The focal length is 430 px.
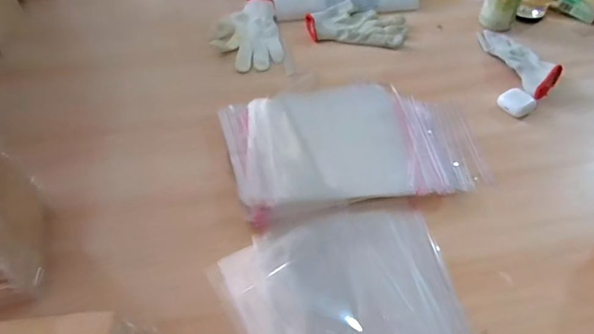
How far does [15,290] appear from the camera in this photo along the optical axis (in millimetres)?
462

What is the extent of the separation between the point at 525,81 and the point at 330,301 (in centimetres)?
49.3

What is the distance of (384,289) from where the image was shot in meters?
0.505

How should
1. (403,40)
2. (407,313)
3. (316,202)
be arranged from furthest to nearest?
1. (403,40)
2. (316,202)
3. (407,313)

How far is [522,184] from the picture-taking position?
621 mm

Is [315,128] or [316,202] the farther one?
[315,128]

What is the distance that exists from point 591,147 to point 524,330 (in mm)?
360

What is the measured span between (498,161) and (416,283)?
9.80 inches

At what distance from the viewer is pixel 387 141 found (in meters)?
0.635

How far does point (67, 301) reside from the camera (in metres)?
0.521

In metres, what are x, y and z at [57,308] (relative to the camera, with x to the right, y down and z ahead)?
(-0.285, 0.168, 0.510)

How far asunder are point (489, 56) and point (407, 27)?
160 millimetres

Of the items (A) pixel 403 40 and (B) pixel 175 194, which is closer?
(B) pixel 175 194

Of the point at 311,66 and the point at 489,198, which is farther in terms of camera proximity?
the point at 311,66

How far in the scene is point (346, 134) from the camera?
2.197ft

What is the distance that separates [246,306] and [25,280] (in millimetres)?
251

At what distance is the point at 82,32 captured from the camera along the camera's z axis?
0.863 m

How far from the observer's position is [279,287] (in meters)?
0.507

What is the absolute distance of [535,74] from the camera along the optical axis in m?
0.701

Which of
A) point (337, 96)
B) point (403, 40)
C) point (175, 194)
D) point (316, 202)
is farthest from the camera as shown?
point (403, 40)

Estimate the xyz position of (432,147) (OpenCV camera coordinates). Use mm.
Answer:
(196, -29, 622)

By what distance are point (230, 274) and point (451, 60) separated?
0.558 m

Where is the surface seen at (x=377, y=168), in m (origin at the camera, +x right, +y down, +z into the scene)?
(0.114, 0.002, 0.604)
